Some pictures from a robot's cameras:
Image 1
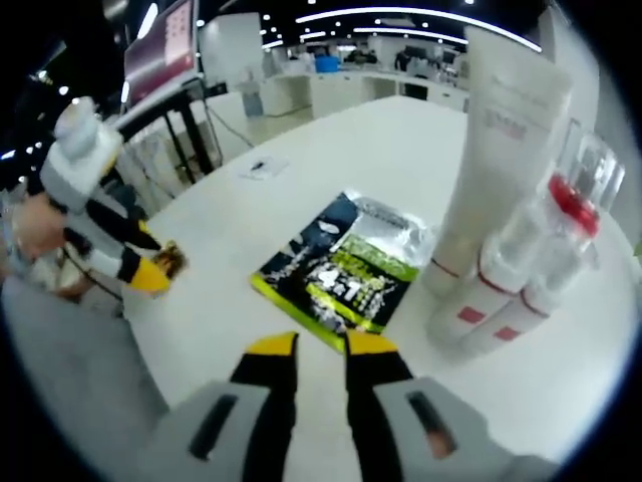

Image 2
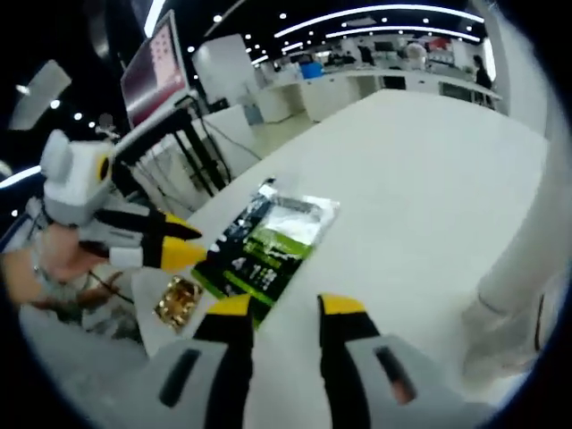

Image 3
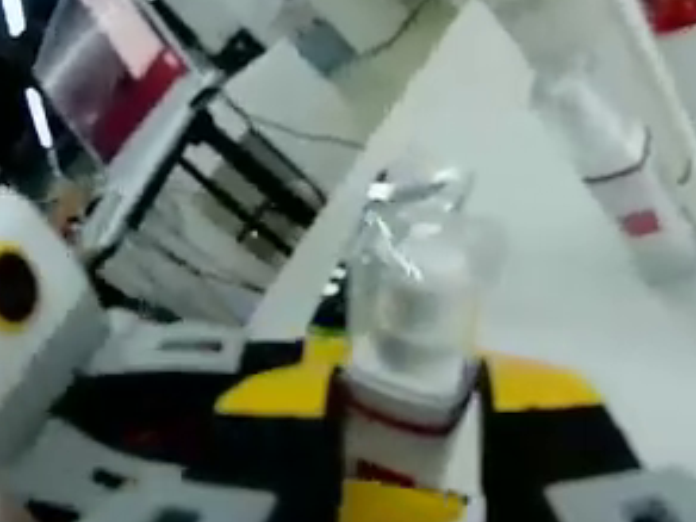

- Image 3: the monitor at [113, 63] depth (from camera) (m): 0.588
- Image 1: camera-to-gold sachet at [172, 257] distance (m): 0.200
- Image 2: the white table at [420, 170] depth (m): 0.210
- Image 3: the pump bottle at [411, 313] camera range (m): 0.104
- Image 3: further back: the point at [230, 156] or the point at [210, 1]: point at [210, 1]
